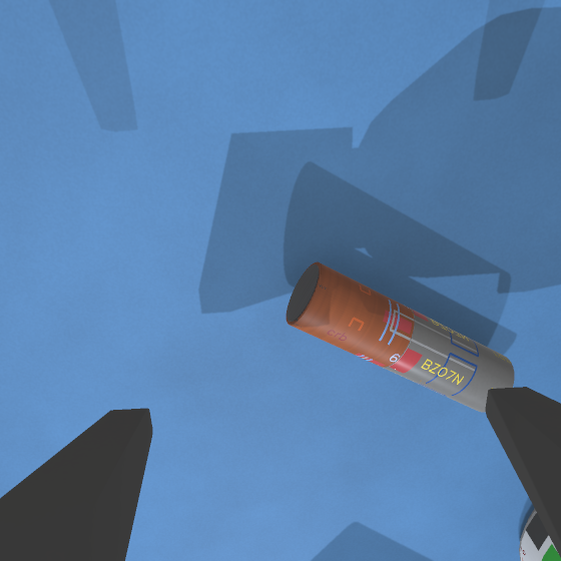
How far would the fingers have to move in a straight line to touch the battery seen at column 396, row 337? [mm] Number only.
30
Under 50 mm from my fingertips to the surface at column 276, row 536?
No.
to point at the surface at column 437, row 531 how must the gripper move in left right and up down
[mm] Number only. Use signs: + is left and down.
-52, 89
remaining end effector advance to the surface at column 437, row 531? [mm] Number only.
41
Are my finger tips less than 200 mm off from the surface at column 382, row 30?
Yes.
